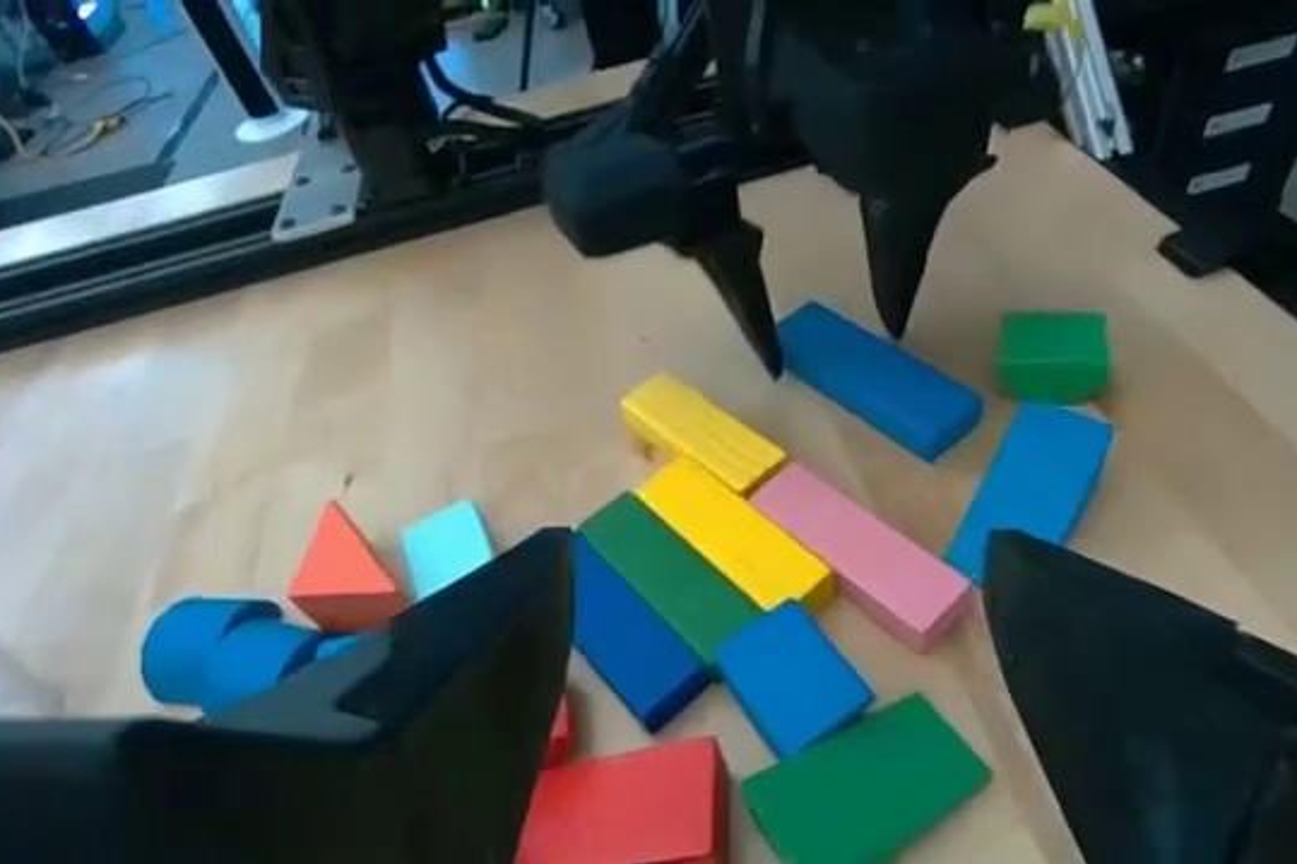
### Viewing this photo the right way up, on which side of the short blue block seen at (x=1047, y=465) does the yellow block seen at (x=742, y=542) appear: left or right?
left

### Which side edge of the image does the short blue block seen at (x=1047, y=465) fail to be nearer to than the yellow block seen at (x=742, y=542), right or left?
left

